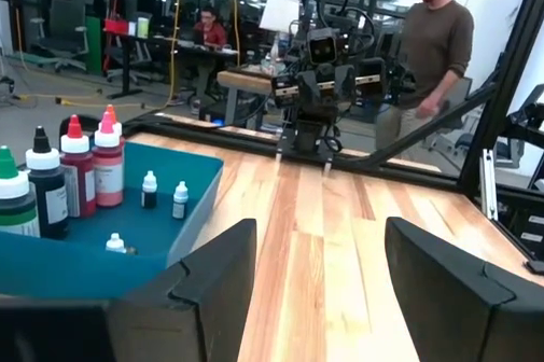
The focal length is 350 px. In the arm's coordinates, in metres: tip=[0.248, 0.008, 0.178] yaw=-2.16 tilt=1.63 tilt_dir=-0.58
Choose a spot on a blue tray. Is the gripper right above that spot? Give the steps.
Blue tray: pixel (13, 264)
Where the gripper would land: below the picture
Error right in the picture ≈ -0.214 m
Error up in the picture ≈ 0.149 m
Picture right, in the arm's axes = (cos(yaw), sin(yaw)) = (cos(-2.16), sin(-2.16)) = (-0.556, -0.831)
Picture up, in the arm's axes = (-sin(yaw), cos(yaw)) = (0.831, -0.556)
Move = error right × picture right + error up × picture up = -0.214 × (-0.556, -0.831) + 0.149 × (0.831, -0.556) = (0.243, 0.095) m
Goal = tip + move = (0.248, 0.008) + (0.243, 0.095) = (0.491, 0.103) m
Distance to move = √(0.243² + 0.095²) = 0.261 m
Lined up (within 0.02 m)? 0.261 ≥ 0.02, so no
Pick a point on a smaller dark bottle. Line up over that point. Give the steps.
Smaller dark bottle: pixel (46, 172)
Where the gripper would land: below the picture
Error right in the picture ≈ -0.241 m
Error up in the picture ≈ 0.231 m
Picture right, in the arm's axes = (cos(yaw), sin(yaw)) = (cos(-2.16), sin(-2.16)) = (-0.556, -0.831)
Picture up, in the arm's axes = (-sin(yaw), cos(yaw)) = (0.831, -0.556)
Move = error right × picture right + error up × picture up = -0.241 × (-0.556, -0.831) + 0.231 × (0.831, -0.556) = (0.326, 0.072) m
Goal = tip + move = (0.248, 0.008) + (0.326, 0.072) = (0.574, 0.080) m
Distance to move = √(0.326² + 0.072²) = 0.334 m
Lined up already (within 0.02 m)? 0.334 ≥ 0.02, so no
